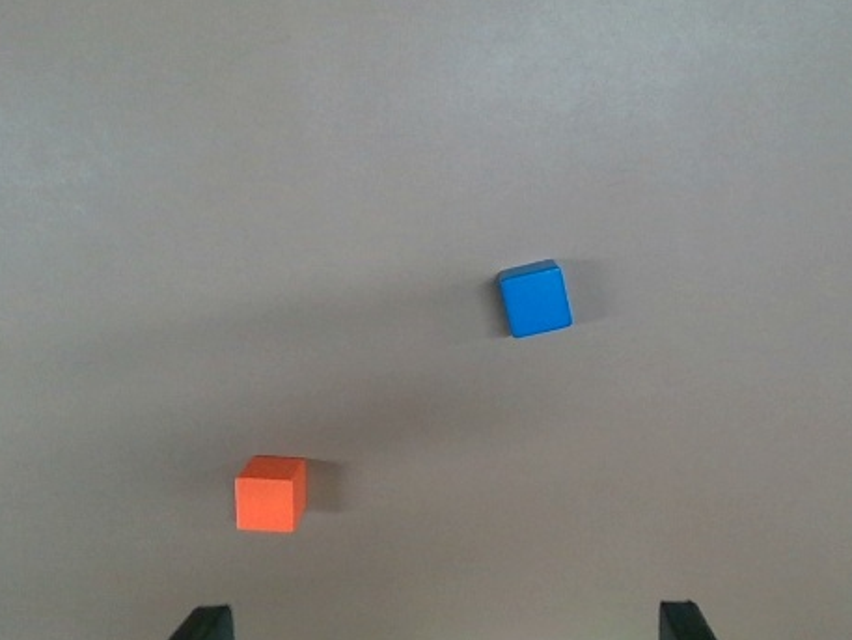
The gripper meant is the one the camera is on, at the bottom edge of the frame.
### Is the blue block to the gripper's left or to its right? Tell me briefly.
Right, that's it.

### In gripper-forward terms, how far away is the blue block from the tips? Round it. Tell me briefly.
Estimated 42 centimeters.

